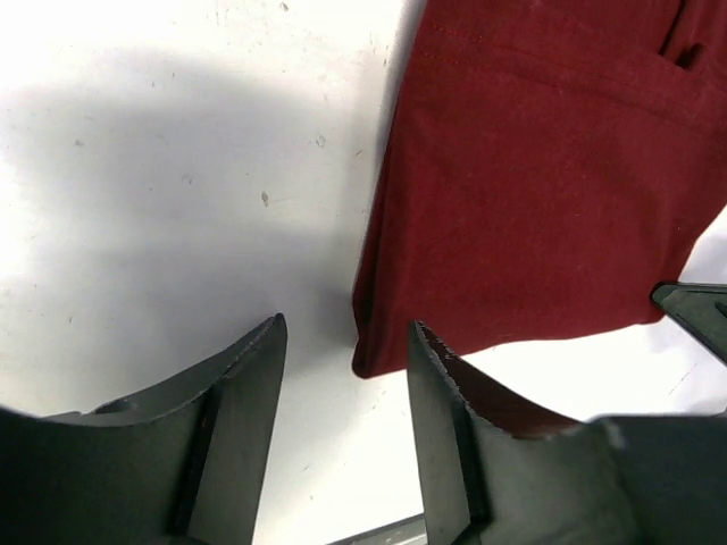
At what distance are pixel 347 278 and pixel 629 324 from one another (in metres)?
0.23

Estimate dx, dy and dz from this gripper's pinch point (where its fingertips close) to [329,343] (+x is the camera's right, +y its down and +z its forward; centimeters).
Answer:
(-0.6, 0.8, 1.7)

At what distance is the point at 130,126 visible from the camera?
0.11 metres

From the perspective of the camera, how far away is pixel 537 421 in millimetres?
70

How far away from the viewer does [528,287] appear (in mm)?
207

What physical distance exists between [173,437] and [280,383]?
0.08m

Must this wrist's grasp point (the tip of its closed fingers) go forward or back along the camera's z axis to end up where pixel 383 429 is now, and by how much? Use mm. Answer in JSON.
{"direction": "forward", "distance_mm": 56}

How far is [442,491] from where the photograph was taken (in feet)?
0.26

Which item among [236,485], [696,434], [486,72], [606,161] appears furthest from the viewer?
[606,161]

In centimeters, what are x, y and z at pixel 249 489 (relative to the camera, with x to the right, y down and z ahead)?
(-2.7, 5.2, 10.7)

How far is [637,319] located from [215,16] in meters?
0.30

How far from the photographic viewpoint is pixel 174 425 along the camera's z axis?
64 mm

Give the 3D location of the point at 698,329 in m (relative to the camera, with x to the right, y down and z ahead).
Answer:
(0.214, 0.035, 0.280)

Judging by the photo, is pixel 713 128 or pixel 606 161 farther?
pixel 713 128

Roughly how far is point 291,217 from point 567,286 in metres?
0.15

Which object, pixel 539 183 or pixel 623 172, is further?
pixel 623 172

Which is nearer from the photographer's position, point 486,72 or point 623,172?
point 486,72

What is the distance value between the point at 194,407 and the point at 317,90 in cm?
9.2

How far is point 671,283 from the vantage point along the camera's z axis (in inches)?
11.35

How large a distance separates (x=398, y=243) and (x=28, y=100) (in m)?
0.11

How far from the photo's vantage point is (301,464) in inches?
7.30

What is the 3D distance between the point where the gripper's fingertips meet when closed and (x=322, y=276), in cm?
1.9

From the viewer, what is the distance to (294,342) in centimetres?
15.8

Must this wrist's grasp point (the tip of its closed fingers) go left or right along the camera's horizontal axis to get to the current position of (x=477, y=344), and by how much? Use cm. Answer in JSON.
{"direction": "right", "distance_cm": 6.0}

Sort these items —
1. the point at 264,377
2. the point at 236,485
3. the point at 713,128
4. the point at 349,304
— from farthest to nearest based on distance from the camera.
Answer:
the point at 713,128
the point at 349,304
the point at 264,377
the point at 236,485

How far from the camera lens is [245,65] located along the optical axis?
4.48 inches

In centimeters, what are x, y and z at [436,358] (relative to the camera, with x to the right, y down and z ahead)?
(1.8, 2.0, 10.6)
